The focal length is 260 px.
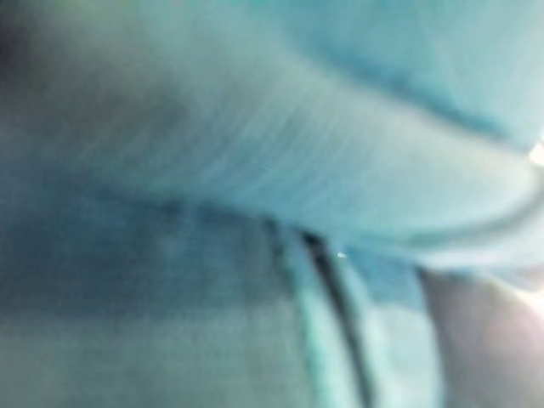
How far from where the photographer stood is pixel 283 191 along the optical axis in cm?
6.2

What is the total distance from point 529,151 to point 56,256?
0.379 feet

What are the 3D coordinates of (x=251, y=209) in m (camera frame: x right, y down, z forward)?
(-0.007, -0.001, 0.066)

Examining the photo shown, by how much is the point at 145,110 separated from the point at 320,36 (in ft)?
0.121

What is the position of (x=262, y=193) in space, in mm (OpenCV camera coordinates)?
(-4, -5, 62)

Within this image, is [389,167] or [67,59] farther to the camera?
[389,167]

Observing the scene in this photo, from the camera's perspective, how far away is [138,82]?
4.5cm

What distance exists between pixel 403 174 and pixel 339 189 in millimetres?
17

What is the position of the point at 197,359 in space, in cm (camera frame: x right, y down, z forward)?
(-1.6, 2.9, 5.1)

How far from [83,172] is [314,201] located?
51 millimetres

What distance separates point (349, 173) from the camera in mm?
63

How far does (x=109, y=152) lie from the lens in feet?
0.168

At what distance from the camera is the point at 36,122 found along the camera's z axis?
4.6 centimetres

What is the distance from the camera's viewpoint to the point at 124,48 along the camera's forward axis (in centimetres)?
4.2

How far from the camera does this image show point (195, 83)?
0.047 meters

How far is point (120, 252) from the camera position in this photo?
0.174ft

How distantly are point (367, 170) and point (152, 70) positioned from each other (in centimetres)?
5.0

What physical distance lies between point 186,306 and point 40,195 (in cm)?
3.5

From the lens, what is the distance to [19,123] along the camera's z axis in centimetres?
4.5
